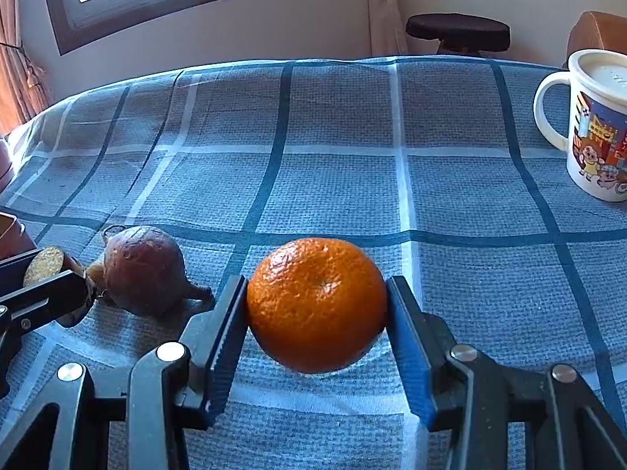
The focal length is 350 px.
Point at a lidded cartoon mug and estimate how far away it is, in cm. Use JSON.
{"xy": [608, 137], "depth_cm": 18.0}
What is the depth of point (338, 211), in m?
0.236
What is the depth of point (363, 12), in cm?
207.4
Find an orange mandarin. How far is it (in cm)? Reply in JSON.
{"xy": [318, 303], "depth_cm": 9.8}
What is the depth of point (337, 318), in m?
0.096
